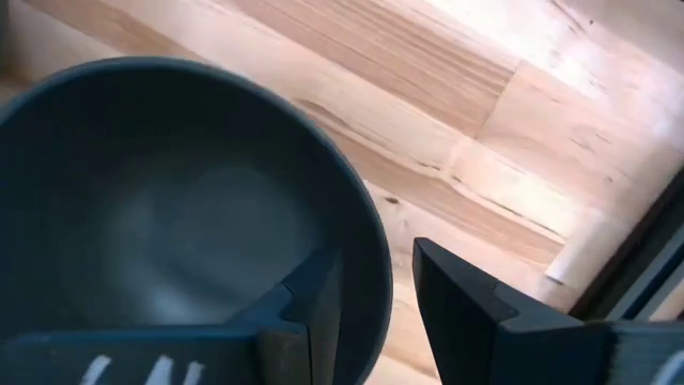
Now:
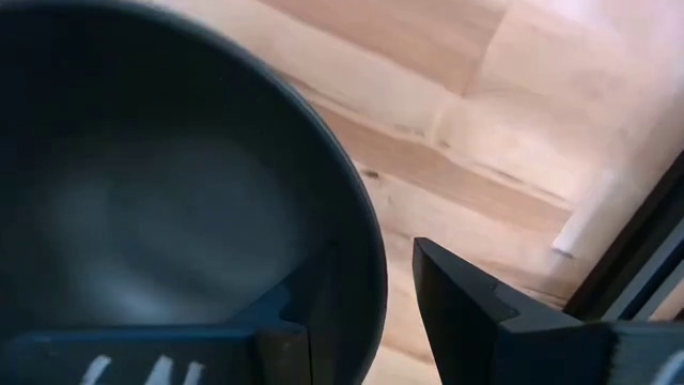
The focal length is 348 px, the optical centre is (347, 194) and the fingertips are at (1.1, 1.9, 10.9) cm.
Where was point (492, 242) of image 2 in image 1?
[493, 266]
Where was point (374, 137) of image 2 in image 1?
[397, 169]
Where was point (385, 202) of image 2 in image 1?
[401, 225]
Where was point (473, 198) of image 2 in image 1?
[478, 226]
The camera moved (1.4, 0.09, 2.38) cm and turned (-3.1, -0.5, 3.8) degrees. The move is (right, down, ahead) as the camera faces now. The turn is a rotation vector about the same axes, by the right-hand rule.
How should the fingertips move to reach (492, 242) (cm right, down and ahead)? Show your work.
Match in image 1: (493, 266)
Lens distortion: small
Corrected for the turn = (493, 266) rotated by (3.1, 0.5, -3.8) degrees = (499, 237)
Disparity in x = 499 - 492 = 7 px, too small to triangulate
Depth ≈ 17.0 cm
Right of the camera = (x - centre x) × depth / focal length = (492 - 347) × 17.0 / 348 = 7.1 cm
Down from the camera = (y - centre y) × depth / focal length = (242 - 194) × 17.0 / 348 = 2.3 cm
From the fingertips = (right, down, depth) - fingertips = (7.1, 2.3, 17.0) - (1.1, 1.9, 10.9) = (6.0, 0.4, 6.1) cm
Between the fingers? no
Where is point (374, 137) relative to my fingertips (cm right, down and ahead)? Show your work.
Match in image 1: (397, 169)
Lens distortion: small
Corrected for the turn = (397, 169) rotated by (3.1, 0.5, -3.8) degrees = (398, 147)
Disparity in x = 398 - 374 = 24 px
Pixels from centre = 398 - 347 = 51 px
Depth = (focal length × move right - pixels from centre × move ahead) / disparity = (348 × 1.4 - 51 × 2.38) / 24 = (487.2 - 121.38) / 24 = 365.82 / 24 = 15.2 cm
Right of the camera = (x - centre x) × depth / focal length = (374 - 347) × 15.2 / 348 = 1.2 cm
Down from the camera = (y - centre y) × depth / focal length = (137 - 194) × 15.2 / 348 = -2.5 cm
From the fingertips = (right, down, depth) - fingertips = (1.2, -2.5, 15.2) - (1.1, 1.9, 10.9) = (0.1, -4.4, 4.3) cm
Between the fingers? no
